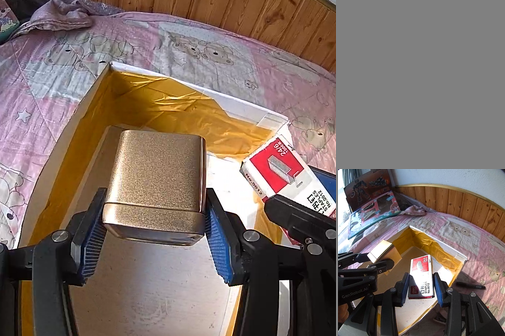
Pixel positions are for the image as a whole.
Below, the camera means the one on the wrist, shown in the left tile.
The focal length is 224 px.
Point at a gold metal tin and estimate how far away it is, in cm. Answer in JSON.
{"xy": [159, 176], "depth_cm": 10.1}
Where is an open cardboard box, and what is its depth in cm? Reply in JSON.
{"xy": [97, 85], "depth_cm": 22.1}
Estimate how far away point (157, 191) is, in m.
0.098
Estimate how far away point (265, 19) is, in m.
0.488
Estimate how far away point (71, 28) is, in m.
0.434
